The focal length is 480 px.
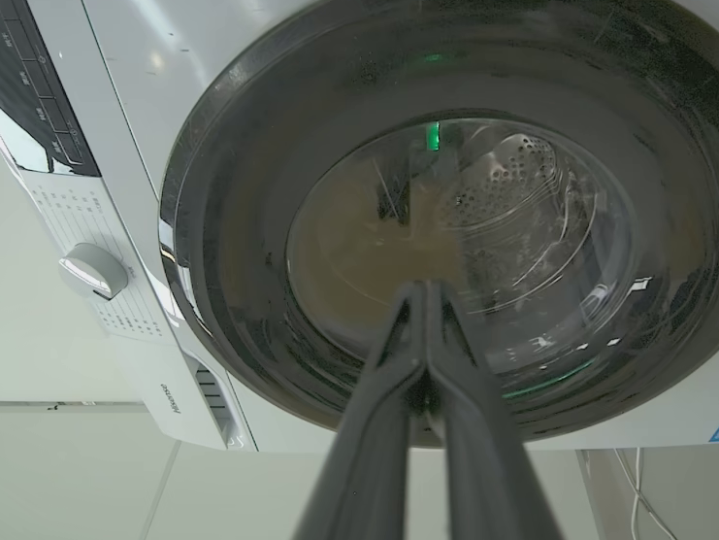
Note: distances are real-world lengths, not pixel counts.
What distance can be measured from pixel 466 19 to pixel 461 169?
15.5 cm

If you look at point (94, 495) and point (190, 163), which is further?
point (94, 495)

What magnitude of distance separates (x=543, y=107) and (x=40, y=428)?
5.498 feet

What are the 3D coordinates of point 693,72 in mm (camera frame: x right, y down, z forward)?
(197, -118, 259)

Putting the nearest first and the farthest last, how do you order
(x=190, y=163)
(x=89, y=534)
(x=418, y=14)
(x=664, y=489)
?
(x=418, y=14) < (x=190, y=163) < (x=664, y=489) < (x=89, y=534)

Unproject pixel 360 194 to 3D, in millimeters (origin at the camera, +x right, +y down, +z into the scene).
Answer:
(1, -64, 409)

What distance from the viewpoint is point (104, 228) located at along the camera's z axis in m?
0.45

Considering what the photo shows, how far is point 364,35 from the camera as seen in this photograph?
0.893ft

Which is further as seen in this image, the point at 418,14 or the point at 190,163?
the point at 190,163

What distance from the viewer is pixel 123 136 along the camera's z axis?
0.39m

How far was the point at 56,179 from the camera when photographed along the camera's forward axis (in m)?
0.43

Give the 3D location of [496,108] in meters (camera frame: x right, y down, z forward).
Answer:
(0.088, -0.105, 0.302)

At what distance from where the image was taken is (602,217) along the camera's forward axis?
14.87 inches

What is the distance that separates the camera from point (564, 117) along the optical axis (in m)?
0.30

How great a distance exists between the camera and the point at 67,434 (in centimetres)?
145.5

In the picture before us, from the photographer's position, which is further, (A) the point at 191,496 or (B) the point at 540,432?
(A) the point at 191,496

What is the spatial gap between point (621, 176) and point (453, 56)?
0.519ft

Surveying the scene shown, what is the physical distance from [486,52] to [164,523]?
4.357 ft

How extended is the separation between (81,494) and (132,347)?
102.8 cm

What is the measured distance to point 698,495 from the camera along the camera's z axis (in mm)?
831

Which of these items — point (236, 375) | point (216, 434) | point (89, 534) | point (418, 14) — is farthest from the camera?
point (89, 534)

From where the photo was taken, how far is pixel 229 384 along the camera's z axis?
21.89 inches

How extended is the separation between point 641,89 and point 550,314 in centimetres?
25.7
